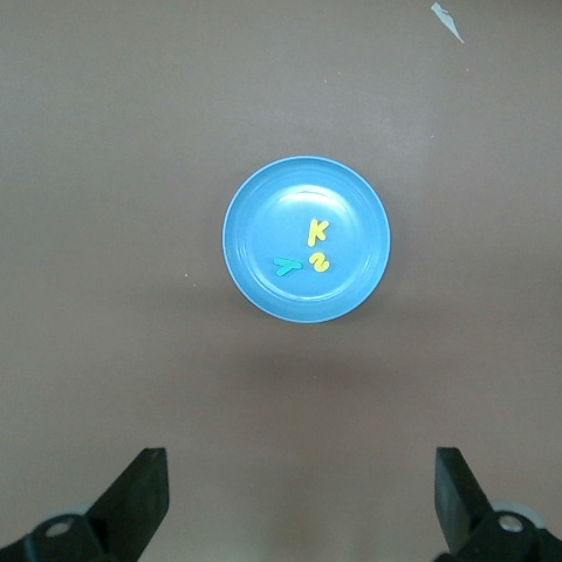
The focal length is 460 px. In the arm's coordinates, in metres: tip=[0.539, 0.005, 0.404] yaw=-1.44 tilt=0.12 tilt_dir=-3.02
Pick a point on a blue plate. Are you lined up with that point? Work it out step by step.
Blue plate: pixel (306, 223)
Where the gripper would land: (323, 268)
Error right in the image ≈ -0.020 m
Error up in the image ≈ 0.055 m
Image right, in the arm's axes = (cos(yaw), sin(yaw)) = (cos(-1.44), sin(-1.44)) = (0.130, -0.991)
Image up, in the arm's axes = (-sin(yaw), cos(yaw)) = (0.991, 0.130)
Move = error right × image right + error up × image up = -0.020 × (0.130, -0.991) + 0.055 × (0.991, 0.130) = (0.052, 0.027) m
Target = tip + move = (0.539, 0.005) + (0.052, 0.027) = (0.591, 0.032) m
Distance to move = √(0.052² + 0.027²) = 0.059 m
Lined up (within 0.02 m)? 0.059 ≥ 0.02, so no
